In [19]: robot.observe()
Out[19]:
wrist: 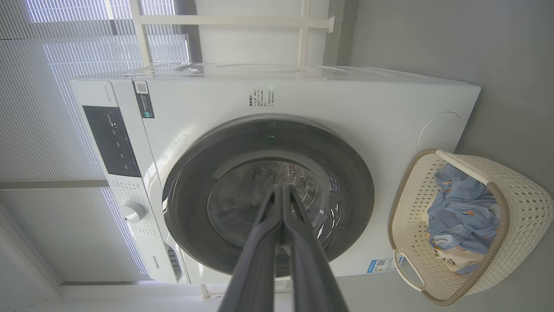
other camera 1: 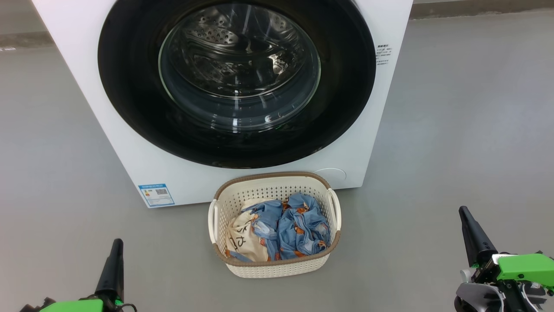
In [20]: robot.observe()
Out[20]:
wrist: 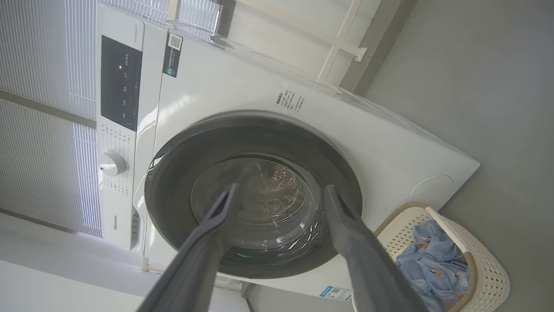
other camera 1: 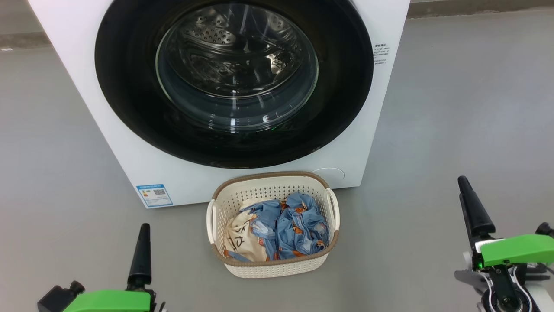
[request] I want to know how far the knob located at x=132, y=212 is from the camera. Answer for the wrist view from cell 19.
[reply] Approximately 49.6 centimetres.
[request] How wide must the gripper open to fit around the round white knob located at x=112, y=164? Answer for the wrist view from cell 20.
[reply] Approximately 5.7 centimetres.
